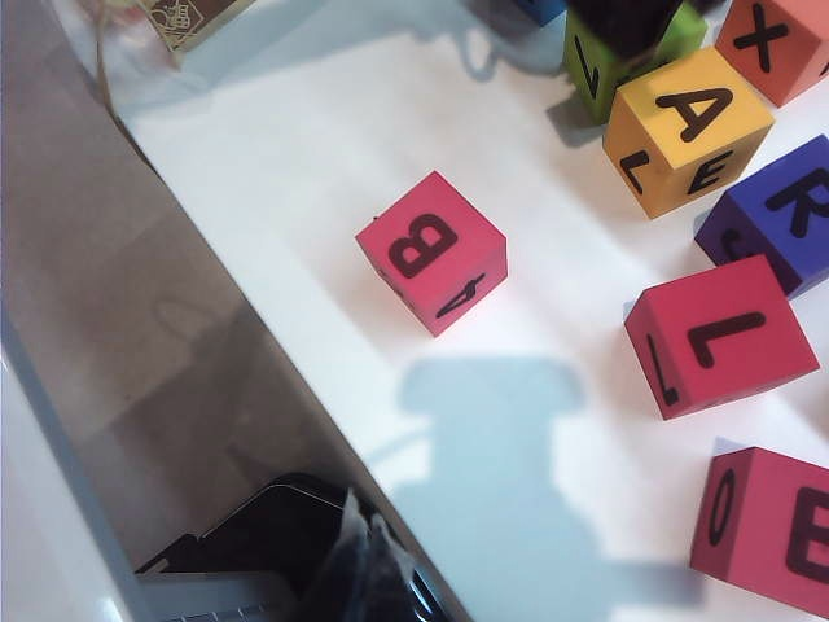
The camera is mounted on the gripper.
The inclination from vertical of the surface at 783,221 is 90 deg.
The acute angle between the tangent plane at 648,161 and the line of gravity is 0 deg.
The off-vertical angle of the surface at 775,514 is 89 deg.
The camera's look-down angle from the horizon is 70 deg.
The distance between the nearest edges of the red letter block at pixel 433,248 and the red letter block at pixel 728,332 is 0.061 m.
